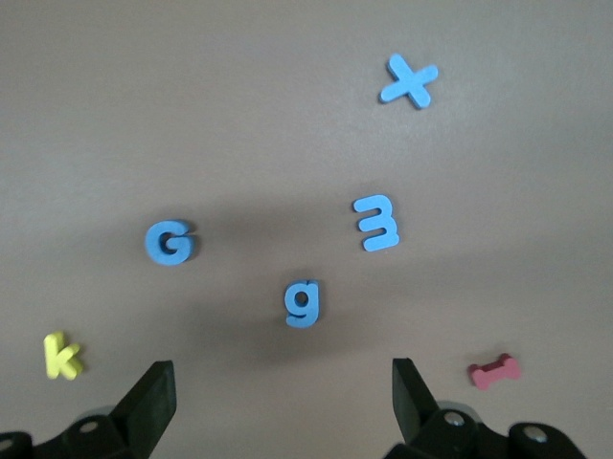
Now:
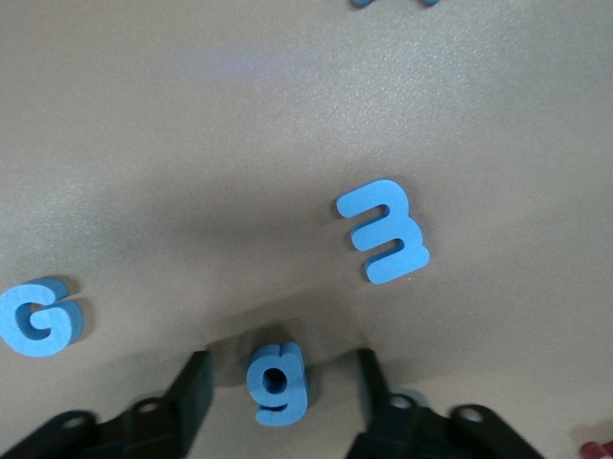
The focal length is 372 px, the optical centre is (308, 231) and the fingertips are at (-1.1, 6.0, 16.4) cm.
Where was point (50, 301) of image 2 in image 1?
[181, 233]
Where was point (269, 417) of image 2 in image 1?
[294, 321]
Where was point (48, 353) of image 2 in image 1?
[172, 263]
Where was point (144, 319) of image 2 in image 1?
[230, 254]
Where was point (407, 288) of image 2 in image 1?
[384, 257]
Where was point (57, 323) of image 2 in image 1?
[182, 247]
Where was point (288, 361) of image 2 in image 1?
[312, 288]
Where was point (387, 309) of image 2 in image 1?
[371, 267]
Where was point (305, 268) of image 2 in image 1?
[329, 237]
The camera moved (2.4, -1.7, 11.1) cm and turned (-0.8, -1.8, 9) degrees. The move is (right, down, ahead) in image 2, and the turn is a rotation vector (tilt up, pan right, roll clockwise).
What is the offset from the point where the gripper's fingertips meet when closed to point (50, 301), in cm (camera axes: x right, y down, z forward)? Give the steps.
In image 1: (181, 233)
Lens distortion: small
With the camera's turn undone = (181, 233) rotated by (0.8, 1.8, -9) degrees = (195, 247)
Parallax in x = 195 − 50 = 145 px
Pixels from centre = 195 − 308 = -113 px
Depth = (focal length × move right − pixels from centre × move ahead) / parallax = (372 × 2.4 − (-113) × 11.1) / 145 = (892.8 − (-1254.3)) / 145 = 2147.1 / 145 = 14.8 cm
Right of the camera ≈ -10.4 cm
Down from the camera ≈ 2.9 cm
Offset = (right, down, depth) − fingertips = (-10.4, 2.9, 14.8) − (-1.1, 6.0, 16.4) = (-9.3, -3.1, -1.6) cm
Between the fingers? no
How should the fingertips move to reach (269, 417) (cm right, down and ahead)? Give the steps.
In image 1: (294, 321)
Lens distortion: small
With the camera's turn undone = (294, 321) rotated by (0.8, 1.8, -9) degrees = (319, 316)
Parallax in y = 316 − 417 = -101 px
Pixels from centre = 316 − 231 = 85 px
Depth = (focal length × move down − pixels from centre × move ahead) / parallax = (372 × (-1.7) − 85 × 11.1) / (-101) = (-632.4 − 943.5) / (-101) = -1575.9 / (-101) = 15.6 cm
Right of the camera = (x − centre x) × depth / focal length = (269 − 308) × 15.6 / 372 = -1.6 cm
Down from the camera = (y − centre y) × depth / focal length = (417 − 231) × 15.6 / 372 = 7.8 cm
Offset = (right, down, depth) − fingertips = (-1.6, 7.8, 15.6) − (-1.1, 6.0, 16.4) = (-0.5, 1.8, -0.8) cm
Between the fingers? no
